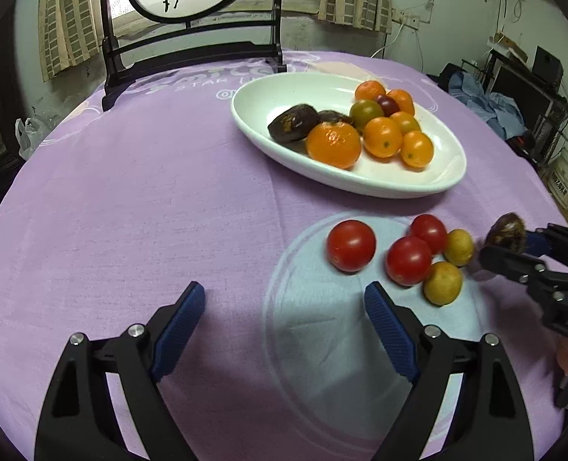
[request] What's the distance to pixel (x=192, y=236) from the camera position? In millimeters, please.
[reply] Approx. 143 millimeters
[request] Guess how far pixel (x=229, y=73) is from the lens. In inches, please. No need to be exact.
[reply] Approx. 13 inches
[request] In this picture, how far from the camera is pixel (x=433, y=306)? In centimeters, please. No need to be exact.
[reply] Approx. 12 centimeters
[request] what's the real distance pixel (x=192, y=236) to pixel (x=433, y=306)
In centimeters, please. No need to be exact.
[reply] Approx. 16 centimeters
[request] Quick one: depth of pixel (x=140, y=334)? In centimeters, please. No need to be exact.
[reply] Approx. 7 centimeters
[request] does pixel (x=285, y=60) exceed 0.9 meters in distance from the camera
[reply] No
